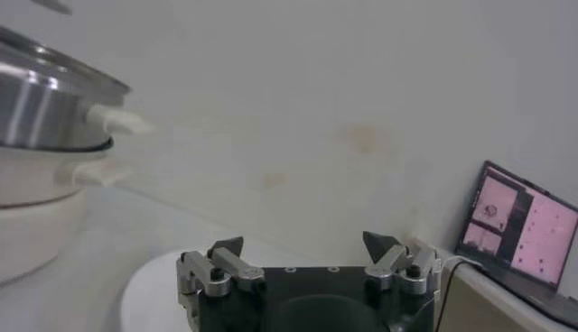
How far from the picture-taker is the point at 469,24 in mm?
700

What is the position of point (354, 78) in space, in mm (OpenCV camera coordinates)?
(143, -212, 674)

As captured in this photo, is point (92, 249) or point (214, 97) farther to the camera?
point (214, 97)

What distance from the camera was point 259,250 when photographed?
640 millimetres

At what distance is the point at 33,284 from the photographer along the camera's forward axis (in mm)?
308

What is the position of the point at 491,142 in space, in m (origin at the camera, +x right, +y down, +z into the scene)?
(0.522, -0.077, 0.768)

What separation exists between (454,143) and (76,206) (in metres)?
0.786

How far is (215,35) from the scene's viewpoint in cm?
62.2

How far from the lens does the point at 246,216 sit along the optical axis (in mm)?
687

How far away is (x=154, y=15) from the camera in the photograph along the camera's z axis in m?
0.603

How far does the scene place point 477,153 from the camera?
0.766 m

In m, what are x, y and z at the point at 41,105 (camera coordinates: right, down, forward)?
(-0.206, -0.055, 0.243)

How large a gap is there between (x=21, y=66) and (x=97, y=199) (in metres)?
0.366

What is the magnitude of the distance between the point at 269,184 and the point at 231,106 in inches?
7.59

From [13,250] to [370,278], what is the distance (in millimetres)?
325

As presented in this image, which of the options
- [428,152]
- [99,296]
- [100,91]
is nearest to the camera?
[100,91]

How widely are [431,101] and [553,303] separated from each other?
49.4 centimetres

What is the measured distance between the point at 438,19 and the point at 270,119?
0.456 m

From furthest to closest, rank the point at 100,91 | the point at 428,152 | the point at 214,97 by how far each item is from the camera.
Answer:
1. the point at 428,152
2. the point at 214,97
3. the point at 100,91

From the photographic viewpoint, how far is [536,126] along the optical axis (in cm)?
78.6

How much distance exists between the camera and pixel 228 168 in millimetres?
661

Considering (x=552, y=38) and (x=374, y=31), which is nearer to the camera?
(x=374, y=31)

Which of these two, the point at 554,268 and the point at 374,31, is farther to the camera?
the point at 554,268
